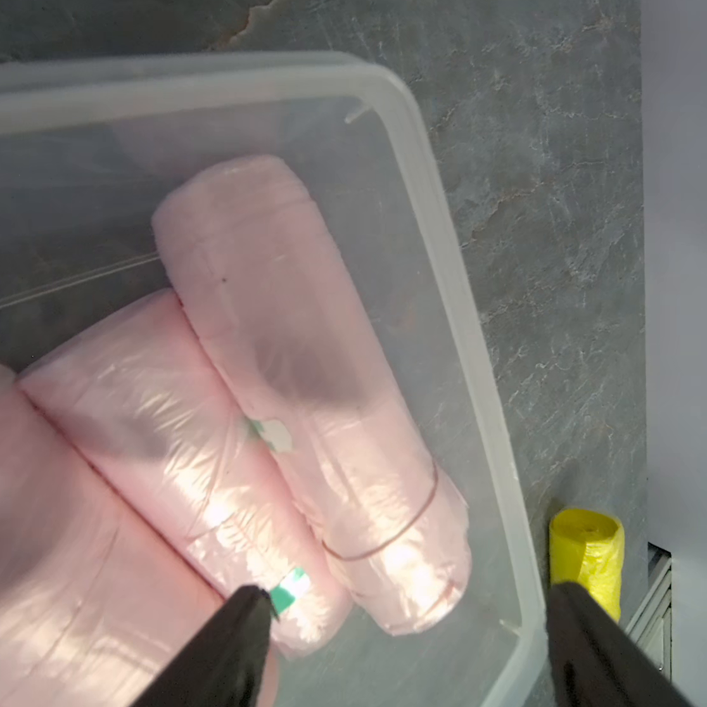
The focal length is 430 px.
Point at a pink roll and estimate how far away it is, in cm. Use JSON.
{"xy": [251, 255], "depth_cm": 11.7}
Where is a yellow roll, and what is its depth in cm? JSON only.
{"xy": [584, 533], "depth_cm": 32.3}
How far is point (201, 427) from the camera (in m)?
0.123
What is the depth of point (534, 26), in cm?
26.8
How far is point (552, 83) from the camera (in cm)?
28.6
